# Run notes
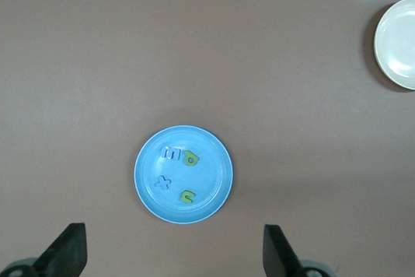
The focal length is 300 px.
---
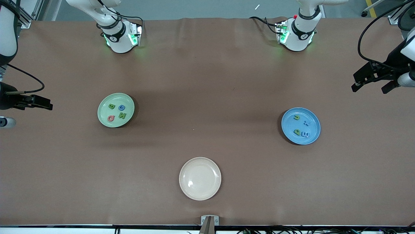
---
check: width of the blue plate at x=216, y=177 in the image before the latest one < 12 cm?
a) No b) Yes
a
